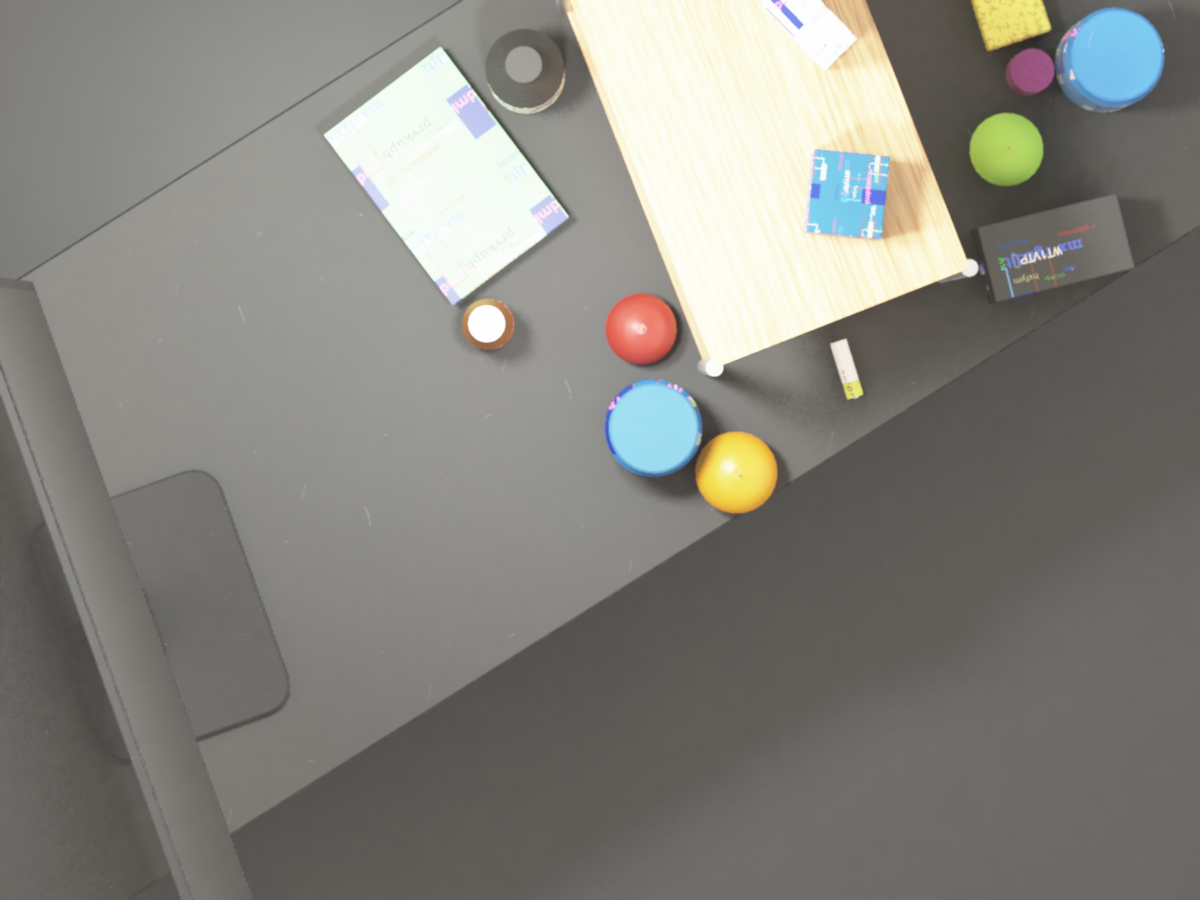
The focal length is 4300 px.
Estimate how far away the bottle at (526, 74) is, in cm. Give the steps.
Real span ≈ 7.2 cm
Edges: (512, 31), (539, 112)
Span in pixels = √((539 − 512)² + (112 − 31)²) = 85 px
Depth = focal length × real span ÷ span in pixels = 4300 × 7.2 ÷ 85 = 364.2 cm
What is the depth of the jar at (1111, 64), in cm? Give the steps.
Real span ≈ 8.1 cm
Edges: (1087, 16), (1131, 103)
Span in pixels = √((1131 − 1087)² + (103 − 16)²) = 97 px
Depth = focal length × real span ÷ span in pixels = 4300 × 8.1 ÷ 97 = 359.1 cm
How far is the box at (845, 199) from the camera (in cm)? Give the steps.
Real span ≈ 6.5 cm
Edges: (842, 236), (850, 152)
Span in pixels = √((850 − 842)² + (236 − 152)²) = 84 px
Depth = focal length × real span ÷ span in pixels = 4300 × 6.5 ÷ 84 = 332.7 cm
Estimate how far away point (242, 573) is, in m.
3.683
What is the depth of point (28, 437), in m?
3.221
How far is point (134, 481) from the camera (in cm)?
369.1
